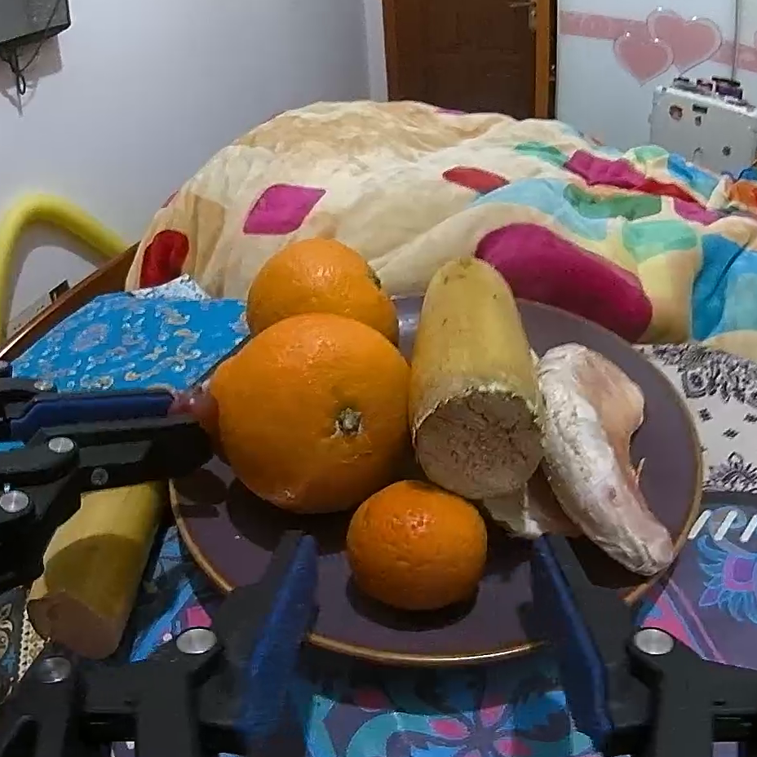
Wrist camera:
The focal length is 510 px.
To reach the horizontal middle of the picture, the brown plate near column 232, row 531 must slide right.
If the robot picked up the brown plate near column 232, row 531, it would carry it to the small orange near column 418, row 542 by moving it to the right in the frame.
